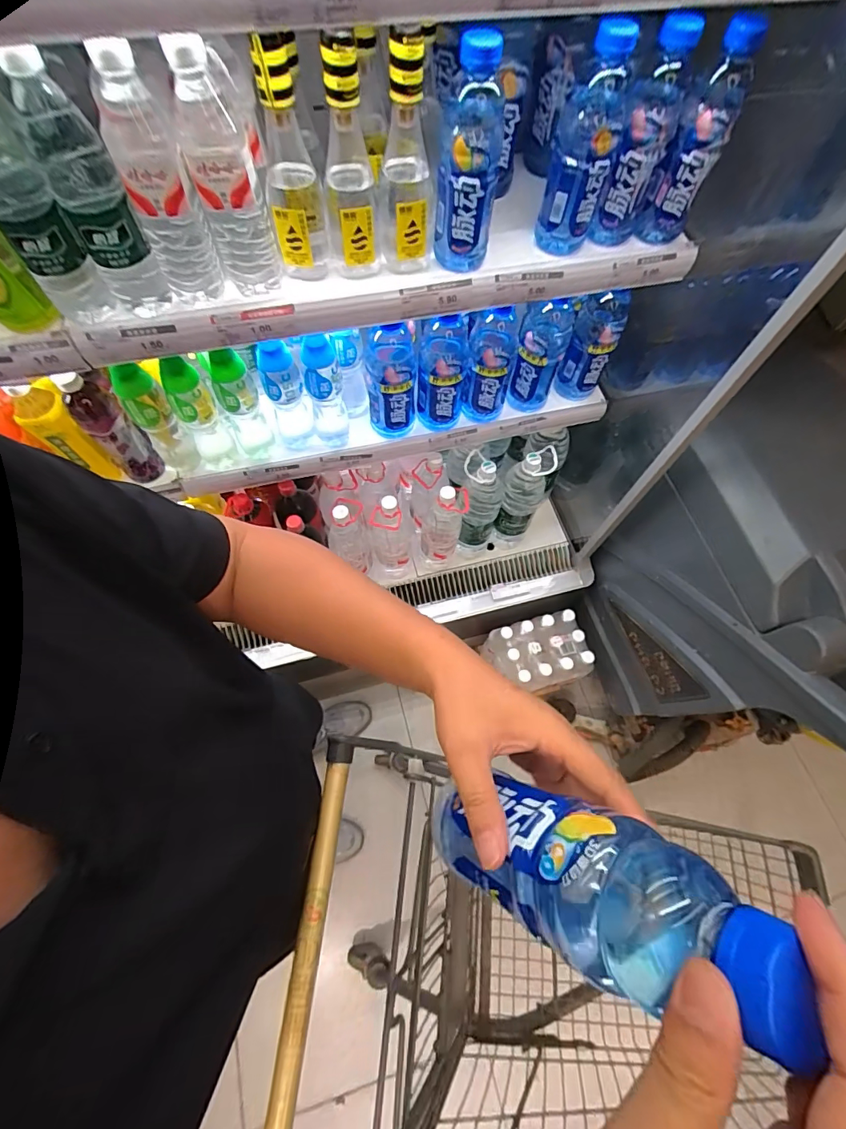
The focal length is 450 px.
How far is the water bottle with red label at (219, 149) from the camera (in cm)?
46.8
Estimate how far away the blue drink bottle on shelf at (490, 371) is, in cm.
81.5
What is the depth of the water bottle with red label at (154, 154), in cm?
46.7
